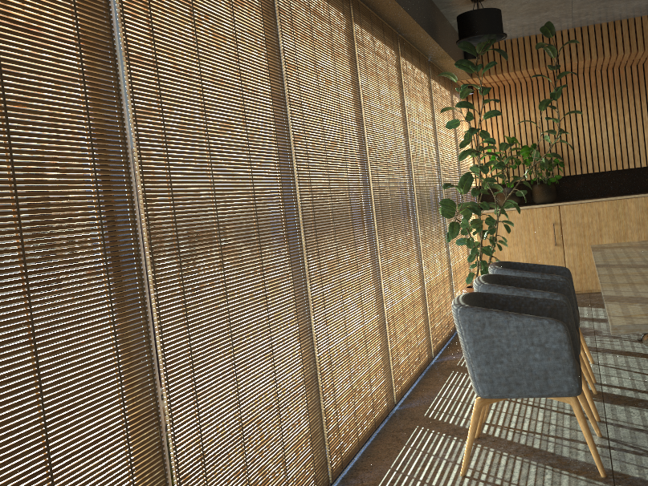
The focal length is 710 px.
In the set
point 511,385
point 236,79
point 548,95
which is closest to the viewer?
point 236,79

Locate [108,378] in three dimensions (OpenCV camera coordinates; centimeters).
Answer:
(-66, 42, 223)

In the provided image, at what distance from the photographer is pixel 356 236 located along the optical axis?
473cm

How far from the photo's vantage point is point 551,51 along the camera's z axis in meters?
7.56

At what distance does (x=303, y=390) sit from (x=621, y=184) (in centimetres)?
797

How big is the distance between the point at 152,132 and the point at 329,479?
2.28 m

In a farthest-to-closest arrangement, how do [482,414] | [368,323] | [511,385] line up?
[368,323]
[482,414]
[511,385]

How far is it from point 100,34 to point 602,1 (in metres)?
6.89

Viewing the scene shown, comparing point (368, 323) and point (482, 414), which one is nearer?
point (482, 414)

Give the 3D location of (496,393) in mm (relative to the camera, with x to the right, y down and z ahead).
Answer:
(923, 805, 3784)

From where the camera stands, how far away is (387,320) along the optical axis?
526 cm

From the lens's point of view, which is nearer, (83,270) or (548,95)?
(83,270)

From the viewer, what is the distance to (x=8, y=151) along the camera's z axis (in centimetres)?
192

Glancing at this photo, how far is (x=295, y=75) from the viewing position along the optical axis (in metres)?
3.97

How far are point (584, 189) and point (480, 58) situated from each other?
2.59 meters

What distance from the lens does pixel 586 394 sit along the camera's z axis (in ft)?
14.8

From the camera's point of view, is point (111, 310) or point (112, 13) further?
point (112, 13)

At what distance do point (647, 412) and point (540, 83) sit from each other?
6.70 metres

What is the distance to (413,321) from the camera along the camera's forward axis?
6.04 meters

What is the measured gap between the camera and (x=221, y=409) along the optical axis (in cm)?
285

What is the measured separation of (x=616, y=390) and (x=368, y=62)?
3.04 m

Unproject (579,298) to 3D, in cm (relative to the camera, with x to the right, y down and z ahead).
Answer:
(336, 73, 923)

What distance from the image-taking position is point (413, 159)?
6.61 m
